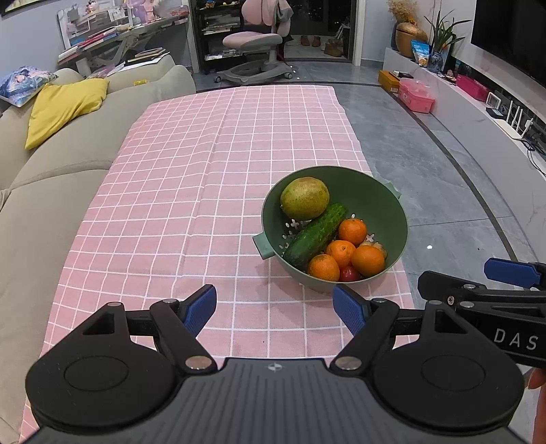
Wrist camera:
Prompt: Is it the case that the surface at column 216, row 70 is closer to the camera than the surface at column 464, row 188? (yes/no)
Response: no

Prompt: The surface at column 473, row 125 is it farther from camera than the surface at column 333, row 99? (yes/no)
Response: yes

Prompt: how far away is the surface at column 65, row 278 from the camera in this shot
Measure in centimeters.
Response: 35

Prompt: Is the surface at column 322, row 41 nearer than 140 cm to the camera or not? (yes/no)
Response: no

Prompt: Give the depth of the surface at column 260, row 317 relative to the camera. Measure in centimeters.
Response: 32

